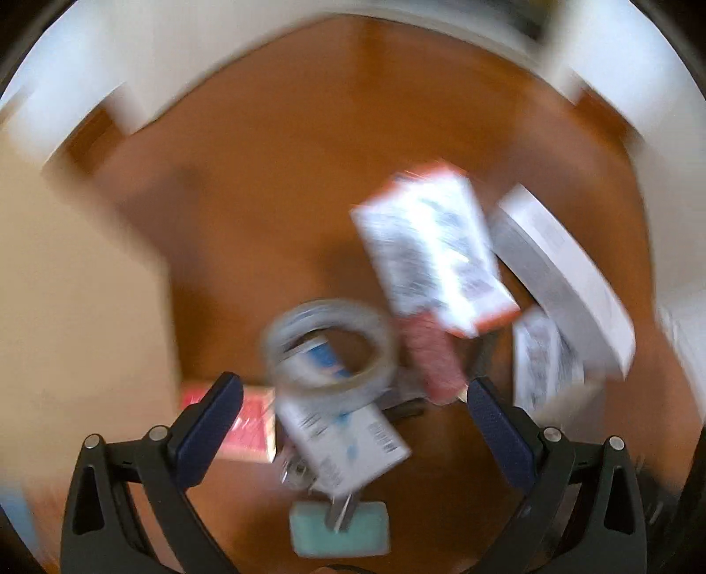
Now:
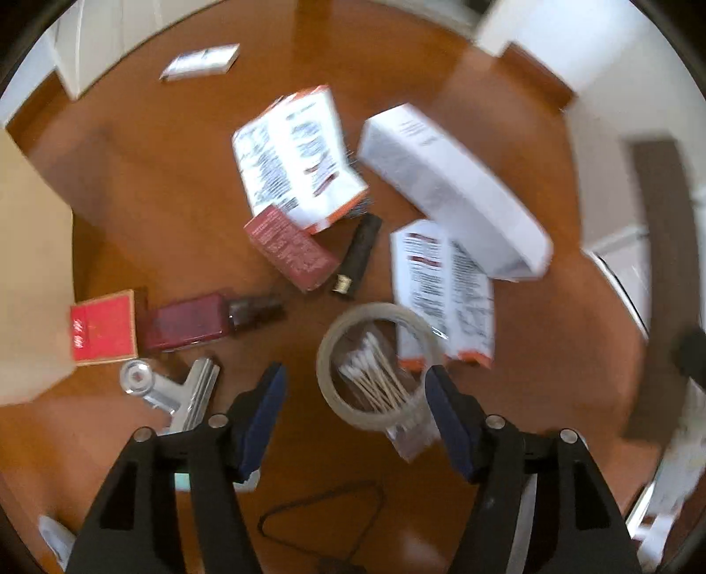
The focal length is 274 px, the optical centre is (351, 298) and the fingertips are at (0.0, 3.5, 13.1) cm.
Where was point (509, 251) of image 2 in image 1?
[607, 352]
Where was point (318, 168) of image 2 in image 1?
[469, 271]
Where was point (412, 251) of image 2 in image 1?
[530, 350]
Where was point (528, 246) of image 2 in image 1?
[622, 348]
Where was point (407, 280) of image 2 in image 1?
[525, 378]
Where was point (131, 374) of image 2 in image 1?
[292, 470]
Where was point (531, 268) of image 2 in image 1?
[621, 369]
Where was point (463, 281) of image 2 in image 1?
[565, 374]
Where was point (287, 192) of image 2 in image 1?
[436, 293]
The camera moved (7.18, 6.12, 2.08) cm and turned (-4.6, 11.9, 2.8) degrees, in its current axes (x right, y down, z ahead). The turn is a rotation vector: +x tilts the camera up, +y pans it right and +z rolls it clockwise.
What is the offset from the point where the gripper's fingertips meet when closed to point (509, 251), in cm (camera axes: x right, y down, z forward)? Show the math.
Match in image 1: (607, 352)
Lens distortion: too large to triangulate
Estimated depth ≈ 19.8 cm
Right of the camera ≈ 13.2 cm
Down from the camera ≈ -3.9 cm
From the fingertips = (right, down, depth) − fingertips = (13.2, -3.9, 19.8) − (0.0, 3.5, 13.1) = (13.2, -7.4, 6.7) cm
Between the fingers? no
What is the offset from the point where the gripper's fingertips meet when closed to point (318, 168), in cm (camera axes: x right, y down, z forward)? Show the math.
Match in image 1: (469, 271)
Lens distortion: too large to triangulate
Estimated depth ≈ 19.4 cm
Right of the camera ≈ -2.5 cm
Down from the camera ≈ -10.1 cm
From the fingertips = (right, down, depth) − fingertips = (-2.5, -10.1, 19.4) − (0.0, 3.5, 13.1) = (-2.5, -13.6, 6.3) cm
Between the fingers? no
